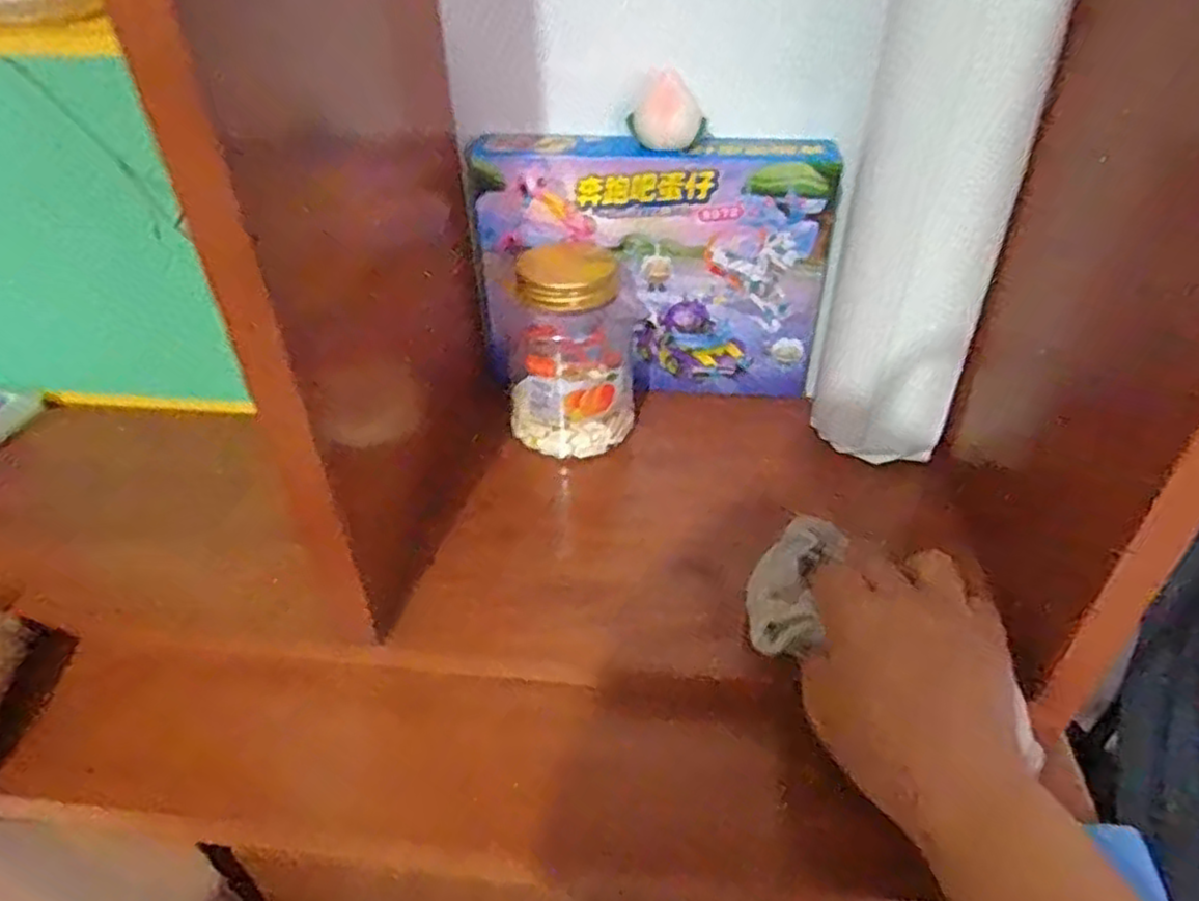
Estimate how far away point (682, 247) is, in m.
0.50
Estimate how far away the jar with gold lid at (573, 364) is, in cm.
50.6
